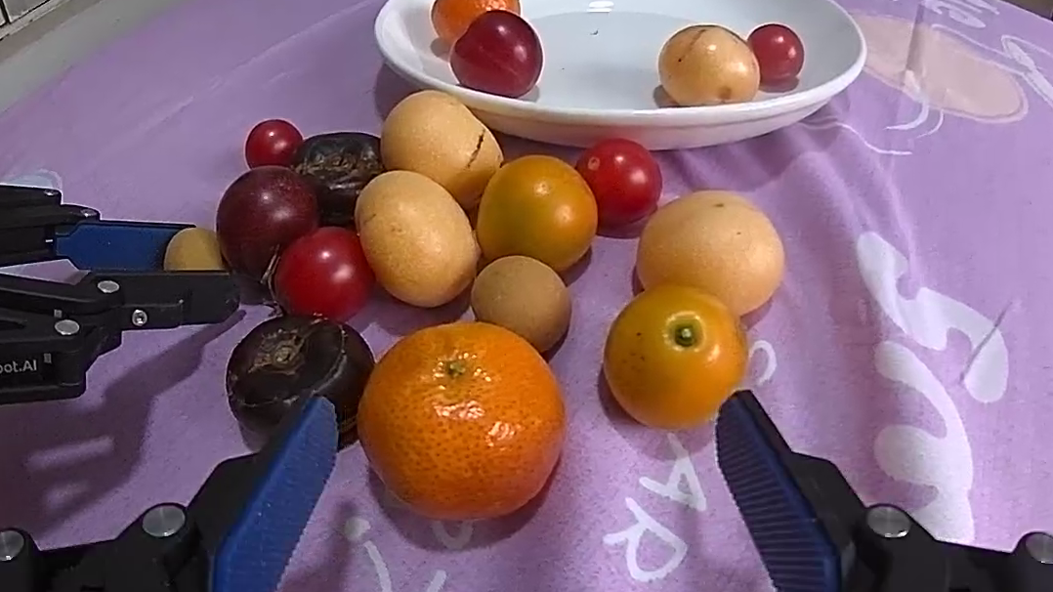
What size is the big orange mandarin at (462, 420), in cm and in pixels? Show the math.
Actual size ~ 4.8 cm
Edge pixels: (358, 430), (565, 412)
Apparent size = sqrt((565 - 358)**2 + (430 - 412)**2) = 208 px
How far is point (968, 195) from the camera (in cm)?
22.3
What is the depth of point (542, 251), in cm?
18.4
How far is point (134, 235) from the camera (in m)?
0.188
